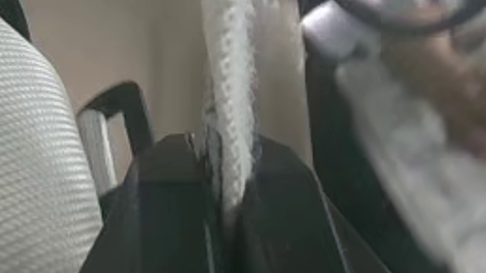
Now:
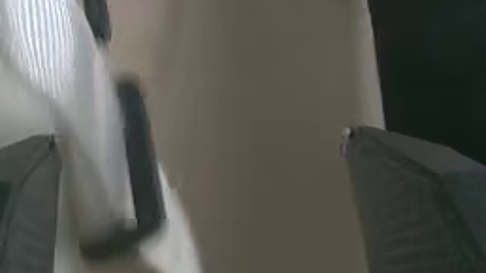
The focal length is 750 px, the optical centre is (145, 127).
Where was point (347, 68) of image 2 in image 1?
hidden
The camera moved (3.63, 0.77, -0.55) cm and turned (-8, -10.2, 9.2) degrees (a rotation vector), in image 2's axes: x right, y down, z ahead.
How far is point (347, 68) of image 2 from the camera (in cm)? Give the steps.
Same point in image 1: hidden, so can't triangulate
Depth ~ 30.0 cm
